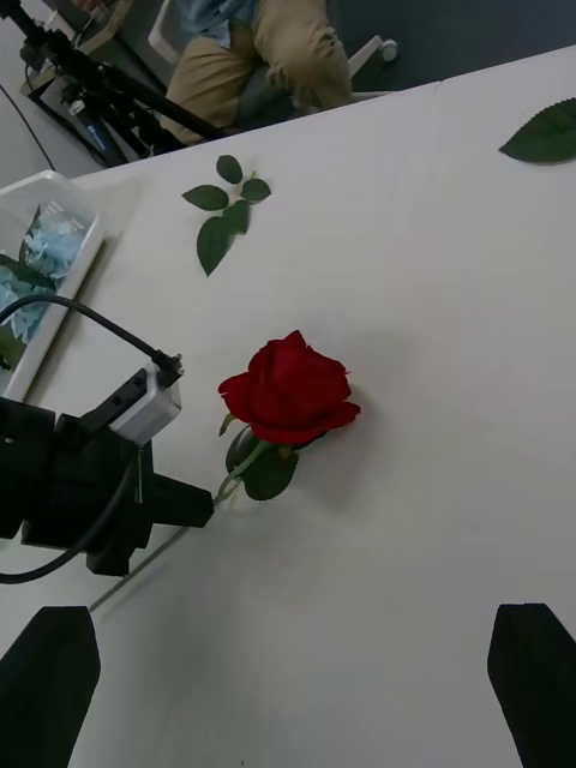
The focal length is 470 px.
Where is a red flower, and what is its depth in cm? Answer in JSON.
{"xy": [288, 390], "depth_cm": 31.6}
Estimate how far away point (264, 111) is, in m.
1.518
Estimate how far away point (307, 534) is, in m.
0.336
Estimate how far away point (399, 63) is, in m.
1.758
